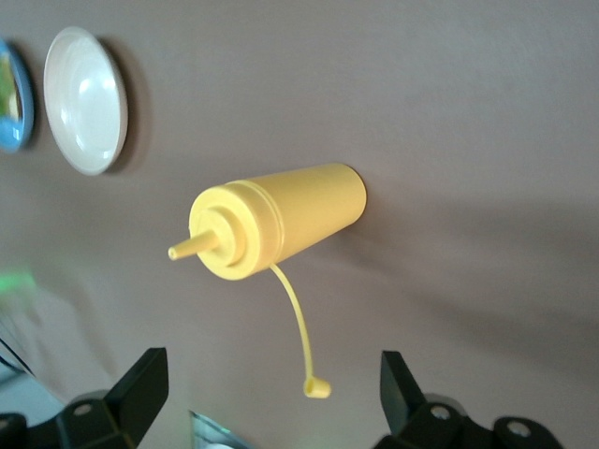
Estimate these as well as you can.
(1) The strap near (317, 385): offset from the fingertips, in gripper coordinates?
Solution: Right: 1.9 centimeters, down: 2.8 centimeters, forward: 2.3 centimeters.
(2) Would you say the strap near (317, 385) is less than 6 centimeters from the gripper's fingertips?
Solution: Yes.
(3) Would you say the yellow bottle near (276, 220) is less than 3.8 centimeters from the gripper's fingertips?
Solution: No.
